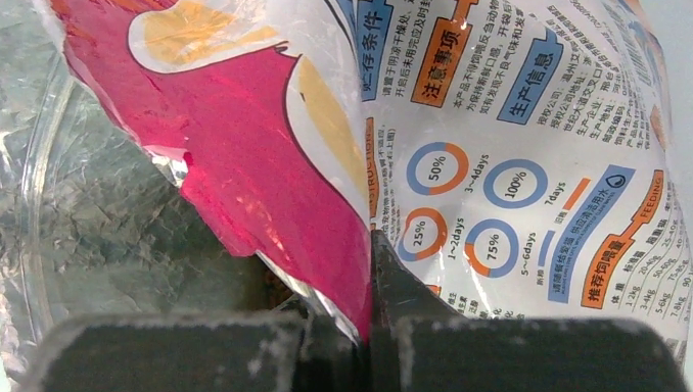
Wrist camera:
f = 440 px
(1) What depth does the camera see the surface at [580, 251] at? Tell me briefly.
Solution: It's roughly 0.184 metres from the lens.
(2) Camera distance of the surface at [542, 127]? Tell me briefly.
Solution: 0.174 metres from the camera.
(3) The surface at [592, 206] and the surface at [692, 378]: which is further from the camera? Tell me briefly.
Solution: Farther: the surface at [692, 378]
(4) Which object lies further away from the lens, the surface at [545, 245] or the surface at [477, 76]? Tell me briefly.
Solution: The surface at [545, 245].
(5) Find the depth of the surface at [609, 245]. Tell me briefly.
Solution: Its depth is about 0.181 metres.
